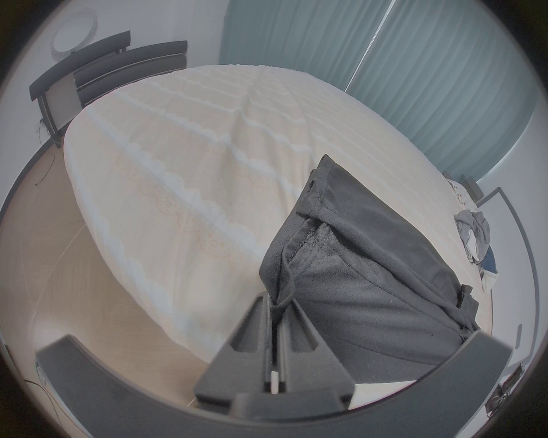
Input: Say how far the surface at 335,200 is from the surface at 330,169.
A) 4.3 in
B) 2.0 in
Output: B
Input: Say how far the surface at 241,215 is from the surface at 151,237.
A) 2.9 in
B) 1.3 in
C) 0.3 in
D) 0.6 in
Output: A
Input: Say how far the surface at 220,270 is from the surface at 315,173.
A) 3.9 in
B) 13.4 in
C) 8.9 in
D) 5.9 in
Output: D
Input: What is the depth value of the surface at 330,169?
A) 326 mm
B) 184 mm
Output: B
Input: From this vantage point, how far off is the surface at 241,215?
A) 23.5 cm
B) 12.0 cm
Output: B
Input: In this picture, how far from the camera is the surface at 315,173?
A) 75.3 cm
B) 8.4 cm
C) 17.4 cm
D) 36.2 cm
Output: C
